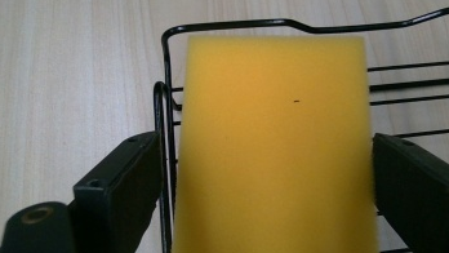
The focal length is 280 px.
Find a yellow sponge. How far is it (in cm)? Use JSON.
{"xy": [276, 214], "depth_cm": 8.1}
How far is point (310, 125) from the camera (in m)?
0.085
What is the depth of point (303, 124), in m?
0.085
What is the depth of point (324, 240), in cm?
8.1
